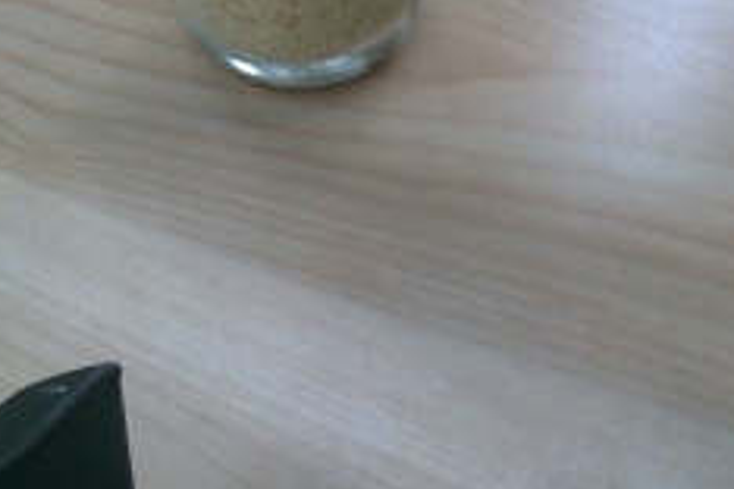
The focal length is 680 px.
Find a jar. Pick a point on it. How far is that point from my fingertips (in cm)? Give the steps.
Where the fingertips would meet: pixel (441, 396), depth: about 11.2 cm
Jar: pixel (299, 26), depth: about 14.0 cm
Forward = object depth - fingertip depth = 14.0 - 11.2 = 2.8 cm
Right of the fingertips: about -2.7 cm
Down from the fingertips: about -7.4 cm
Straight-line distance = sqrt(forward^2 + right^2 + down^2) = sqrt(2.8^2 + (-2.7)^2 + (-7.4)^2) = 8.4 cm
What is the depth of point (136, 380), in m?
0.13
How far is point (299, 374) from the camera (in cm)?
13.1
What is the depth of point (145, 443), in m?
0.12
